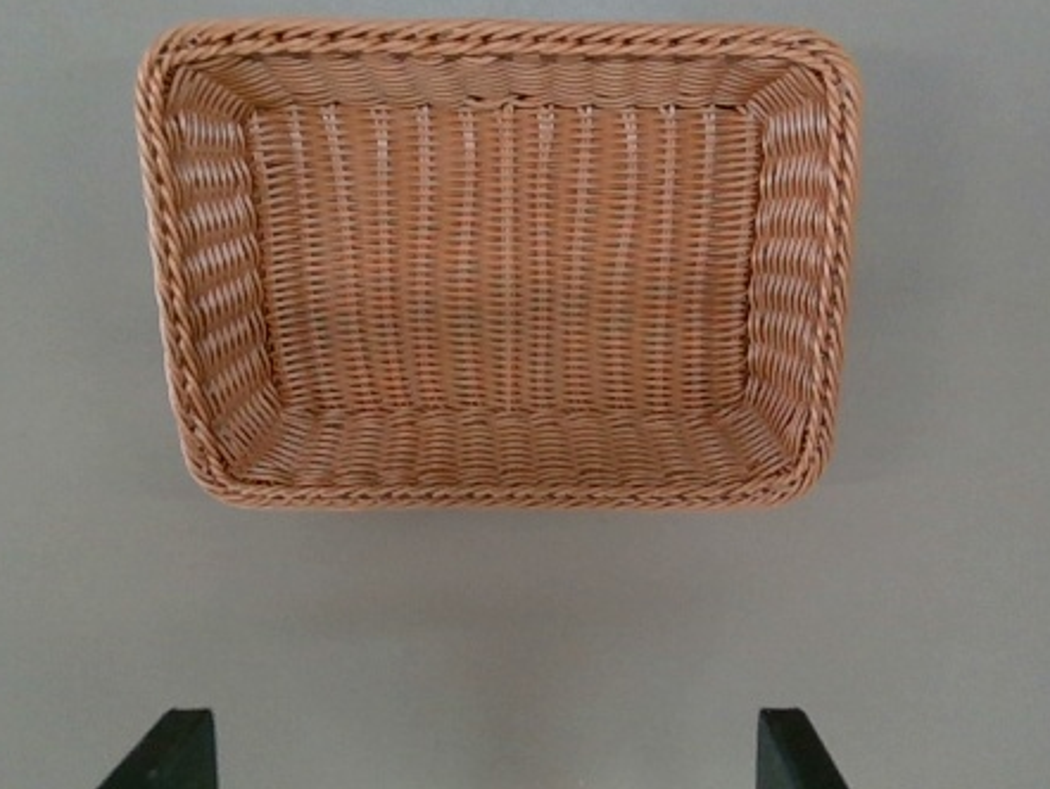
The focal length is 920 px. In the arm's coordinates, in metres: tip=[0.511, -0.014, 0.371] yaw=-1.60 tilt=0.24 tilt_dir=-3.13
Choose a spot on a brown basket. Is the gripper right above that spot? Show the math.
Brown basket: at (478, 262)
Going straight down, the gripper lands at: (520, 277)
Offset right in the picture ≈ -0.022 m
Offset up in the picture ≈ 0.008 m
Picture right, in the arm's axes = (cos(yaw), sin(yaw)) = (cos(-1.60), sin(-1.60)) = (-0.029, -1.000)
Picture up, in the arm's axes = (-sin(yaw), cos(yaw)) = (1.000, -0.029)
Move = offset right * picture right + offset up * picture up = -0.022 * (-0.029, -1.000) + 0.008 * (1.000, -0.029) = (0.009, 0.022) m
Goal = tip + move = (0.511, -0.014) + (0.009, 0.022) = (0.520, 0.008) m
Distance to move = sqrt(0.009^2 + 0.022^2) = 0.024 m
Lined up (within 0.02 m)? 0.024 >= 0.02, so no
